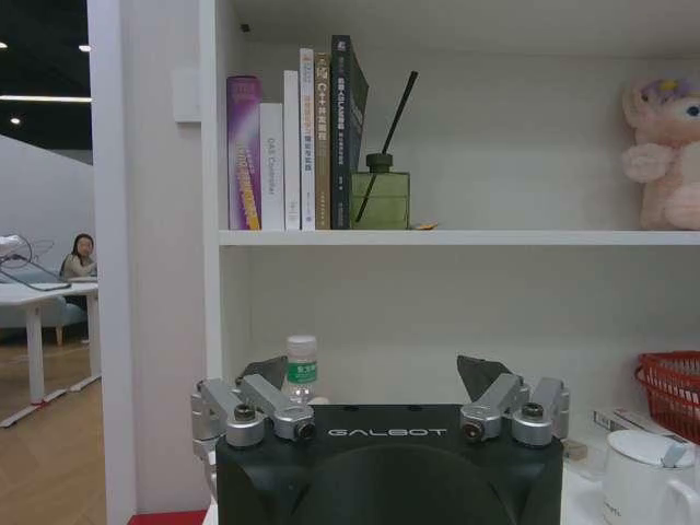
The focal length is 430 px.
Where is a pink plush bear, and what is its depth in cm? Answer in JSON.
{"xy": [662, 108], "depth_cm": 72.5}
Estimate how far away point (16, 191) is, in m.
4.083
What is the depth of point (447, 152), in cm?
78.0
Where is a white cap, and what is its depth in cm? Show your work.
Pixel: (300, 345)
Opposite edges: (287, 346), (315, 346)
Size in pixels = 315 - 287 = 28 px
True size ≈ 3.7 cm
Depth = focal length × true size / size in pixels = 430 × 3.7 / 28 = 56.8 cm
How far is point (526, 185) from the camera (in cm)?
79.6
